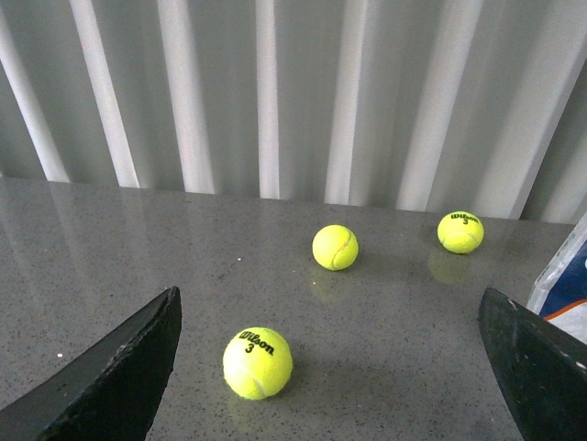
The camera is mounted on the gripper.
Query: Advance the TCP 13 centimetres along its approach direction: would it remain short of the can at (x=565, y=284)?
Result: yep
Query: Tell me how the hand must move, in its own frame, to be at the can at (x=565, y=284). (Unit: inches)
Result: right: 10 inches; down: 6 inches; forward: 7 inches
